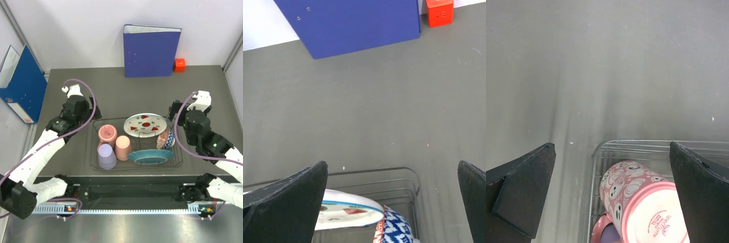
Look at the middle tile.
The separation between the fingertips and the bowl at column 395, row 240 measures 13 centimeters.
